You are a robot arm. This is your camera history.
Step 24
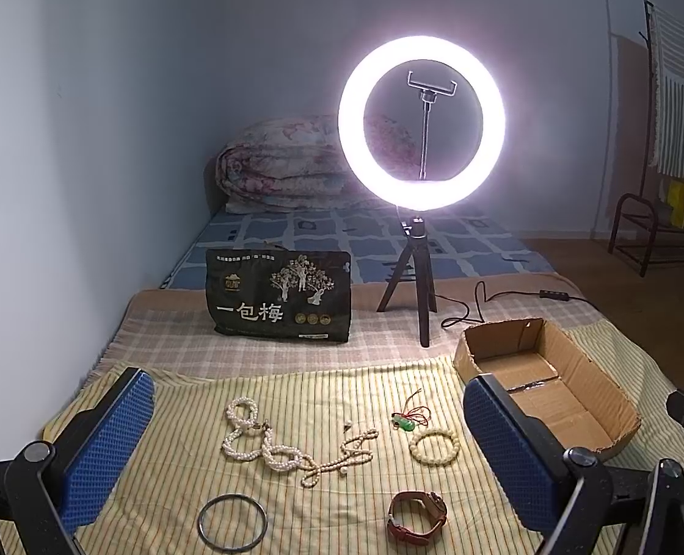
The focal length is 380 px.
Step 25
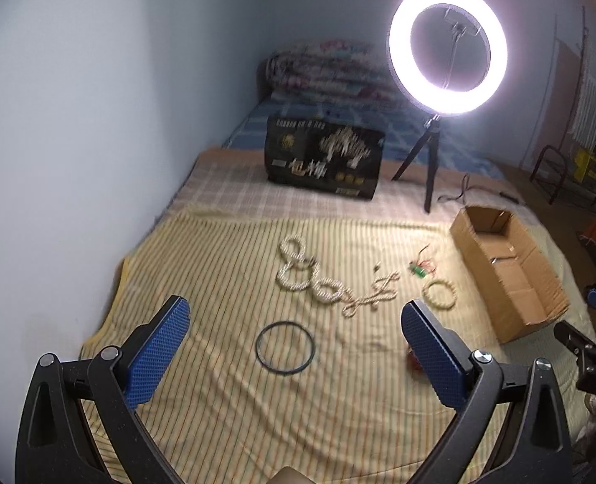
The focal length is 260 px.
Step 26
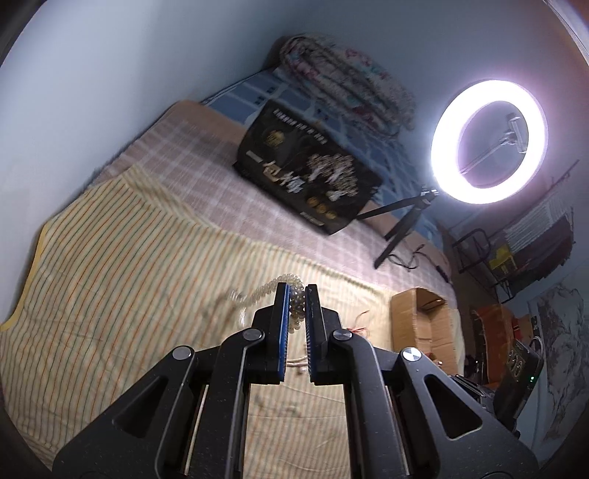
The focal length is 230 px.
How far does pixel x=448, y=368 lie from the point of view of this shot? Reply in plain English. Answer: Relative to the camera, pixel x=448, y=368 sits at a depth of 34.9cm.
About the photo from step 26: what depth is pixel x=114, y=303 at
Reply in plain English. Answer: Pixel x=114, y=303 appears at a camera distance of 18.5cm.
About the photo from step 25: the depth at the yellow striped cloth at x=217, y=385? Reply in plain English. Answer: The distance between the lens and the yellow striped cloth at x=217, y=385 is 25.4cm.
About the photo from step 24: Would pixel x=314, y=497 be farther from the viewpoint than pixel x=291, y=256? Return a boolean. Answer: false
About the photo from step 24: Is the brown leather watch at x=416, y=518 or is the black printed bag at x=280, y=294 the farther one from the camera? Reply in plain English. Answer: Looking at the brown leather watch at x=416, y=518 and the black printed bag at x=280, y=294, the one further back is the black printed bag.
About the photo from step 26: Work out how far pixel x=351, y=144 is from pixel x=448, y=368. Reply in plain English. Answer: The distance from pixel x=351, y=144 to pixel x=448, y=368 is 80.6cm.
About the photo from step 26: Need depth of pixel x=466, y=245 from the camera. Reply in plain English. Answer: In camera coordinates, pixel x=466, y=245 has a depth of 202.8cm.
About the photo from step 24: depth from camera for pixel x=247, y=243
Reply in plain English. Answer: The distance from the camera to pixel x=247, y=243 is 105.3cm.
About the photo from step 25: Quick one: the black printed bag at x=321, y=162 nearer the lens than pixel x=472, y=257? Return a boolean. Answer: false
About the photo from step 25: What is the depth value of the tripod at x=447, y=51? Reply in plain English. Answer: The range from the camera to the tripod at x=447, y=51 is 31.5cm.
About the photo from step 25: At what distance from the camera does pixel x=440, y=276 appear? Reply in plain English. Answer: Seen from the camera, pixel x=440, y=276 lies at a depth of 37.6cm.
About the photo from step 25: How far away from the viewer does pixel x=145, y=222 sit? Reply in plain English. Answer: The distance from the camera to pixel x=145, y=222 is 41.5cm.
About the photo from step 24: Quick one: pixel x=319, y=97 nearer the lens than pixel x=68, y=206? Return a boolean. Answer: false
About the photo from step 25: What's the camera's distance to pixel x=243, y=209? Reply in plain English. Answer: The camera is separated from pixel x=243, y=209 by 47.7cm.
